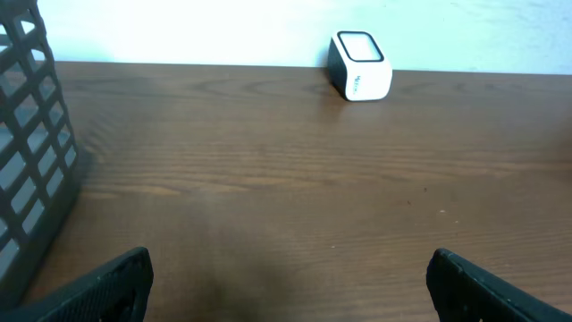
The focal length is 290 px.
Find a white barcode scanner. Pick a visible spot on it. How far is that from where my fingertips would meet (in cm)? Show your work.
Where the fingertips would meet: at (285, 264), depth ≈ 9.5 cm
White barcode scanner: at (360, 71), depth ≈ 48.1 cm
Forward = object depth - fingertip depth = 48.1 - 9.5 = 38.6 cm
Right of the fingertips ≈ 12.1 cm
Down from the fingertips ≈ -18.4 cm
Total distance = √(forward² + right² + down²) = √(38.6² + 12.1² + (-18.4)²) = 44.4 cm
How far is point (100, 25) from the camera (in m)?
0.509
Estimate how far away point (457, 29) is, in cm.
62.2
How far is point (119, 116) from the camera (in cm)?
40.8
